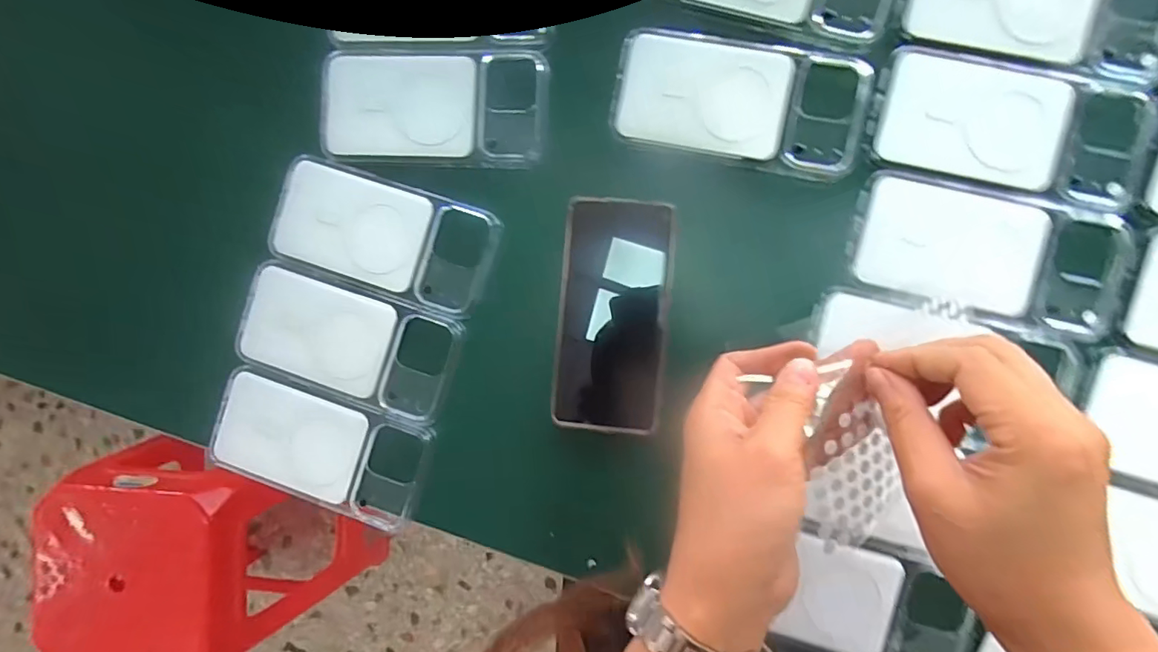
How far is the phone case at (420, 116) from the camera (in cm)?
37.5
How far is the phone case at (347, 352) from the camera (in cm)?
38.1
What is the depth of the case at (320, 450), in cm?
38.4
